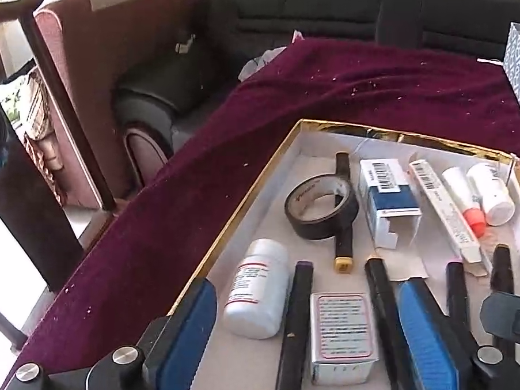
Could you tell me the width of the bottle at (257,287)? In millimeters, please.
35
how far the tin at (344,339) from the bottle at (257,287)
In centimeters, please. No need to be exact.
6
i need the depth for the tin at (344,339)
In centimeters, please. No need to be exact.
18
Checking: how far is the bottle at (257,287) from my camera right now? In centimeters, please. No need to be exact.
20
